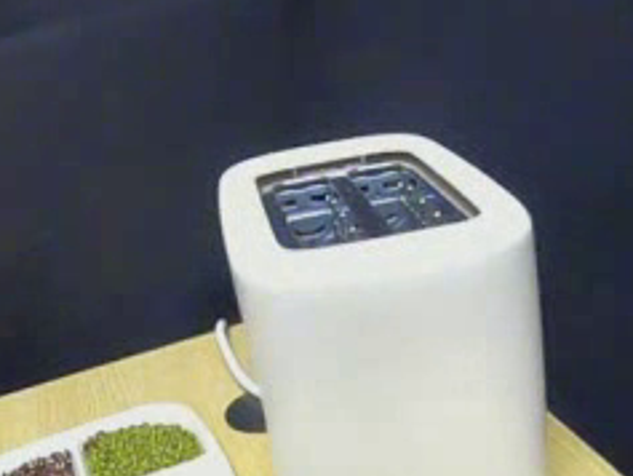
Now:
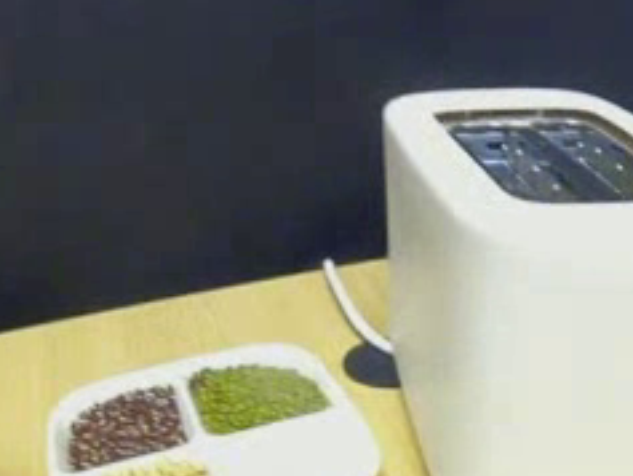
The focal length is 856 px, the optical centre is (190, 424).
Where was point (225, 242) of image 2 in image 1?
[131, 310]
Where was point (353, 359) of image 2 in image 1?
[234, 409]
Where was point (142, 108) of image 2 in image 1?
[35, 195]
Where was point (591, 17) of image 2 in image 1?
[451, 51]
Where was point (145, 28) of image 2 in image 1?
[27, 120]
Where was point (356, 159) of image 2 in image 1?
hidden
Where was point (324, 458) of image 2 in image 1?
out of view
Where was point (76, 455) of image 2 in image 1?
out of view
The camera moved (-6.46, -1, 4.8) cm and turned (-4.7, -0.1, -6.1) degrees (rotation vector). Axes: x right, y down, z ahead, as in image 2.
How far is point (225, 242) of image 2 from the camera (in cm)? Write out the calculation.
Match in image 1: (131, 310)
Lens distortion: too large to triangulate
Depth: about 68.9 cm
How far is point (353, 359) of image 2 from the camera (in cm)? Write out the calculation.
Match in image 1: (234, 409)
Lens distortion: too large to triangulate
Depth: about 49.3 cm
